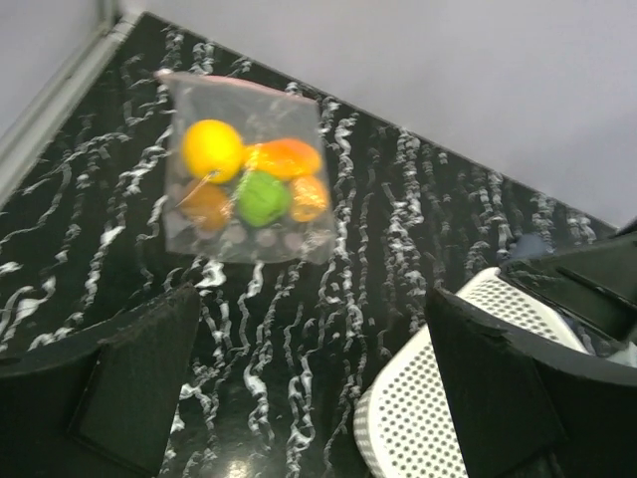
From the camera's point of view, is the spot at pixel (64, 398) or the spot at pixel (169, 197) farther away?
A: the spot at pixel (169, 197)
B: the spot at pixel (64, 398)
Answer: A
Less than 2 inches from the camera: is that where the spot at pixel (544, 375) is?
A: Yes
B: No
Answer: B
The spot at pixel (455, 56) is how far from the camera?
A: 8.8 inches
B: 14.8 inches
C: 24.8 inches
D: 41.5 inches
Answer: C
